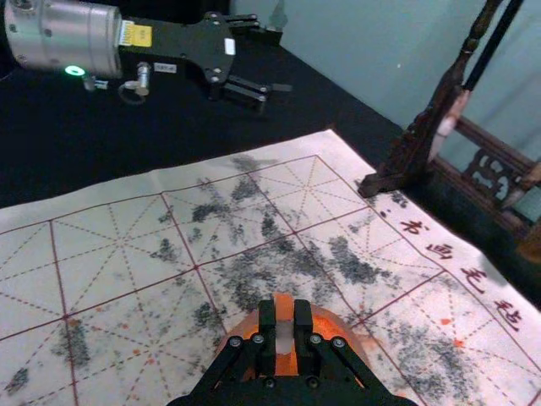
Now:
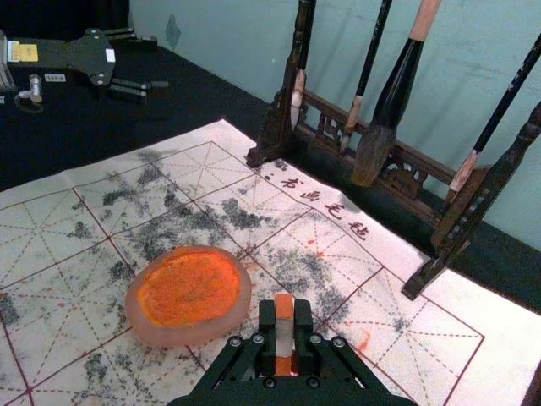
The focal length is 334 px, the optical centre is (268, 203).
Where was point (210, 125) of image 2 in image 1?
[315, 135]
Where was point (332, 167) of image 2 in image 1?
[464, 212]
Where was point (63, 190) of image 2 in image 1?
[151, 195]
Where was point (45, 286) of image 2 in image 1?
[121, 320]
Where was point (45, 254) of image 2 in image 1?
[125, 275]
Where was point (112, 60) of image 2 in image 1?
[232, 53]
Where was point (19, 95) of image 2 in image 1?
[125, 85]
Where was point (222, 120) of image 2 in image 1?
[329, 130]
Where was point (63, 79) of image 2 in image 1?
[173, 71]
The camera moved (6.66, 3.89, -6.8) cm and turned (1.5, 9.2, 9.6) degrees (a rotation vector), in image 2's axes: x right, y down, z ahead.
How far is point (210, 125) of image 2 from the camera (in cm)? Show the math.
Match in image 1: (315, 135)
Lens distortion: small
With the camera's turn undone = (315, 135) rotated by (-1.5, -9.2, -9.6) degrees = (250, 142)
Parallax in x = 250 - 210 = 40 px
Pixels from centre = 250 - 268 = -18 px
Depth = (focal length * move right - pixels from centre * move ahead) / parallax = (334 * 6.66 - (-18) * (-6.8)) / 40 = (2224.44 - 122.4) / 40 = 2102.04 / 40 = 52.6 cm
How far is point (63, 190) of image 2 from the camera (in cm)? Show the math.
Match in image 1: (151, 195)
Lens distortion: small
With the camera's turn undone = (151, 195) rotated by (-1.5, -9.2, -9.6) degrees = (88, 229)
Parallax in y = 229 - 190 = 39 px
Pixels from centre = 229 - 203 = 26 px
Depth = (focal length * move down - pixels from centre * move ahead) / parallax = (334 * 3.89 - 26 * (-6.8)) / 39 = (1299.26 - (-176.8)) / 39 = 1476.06 / 39 = 37.8 cm
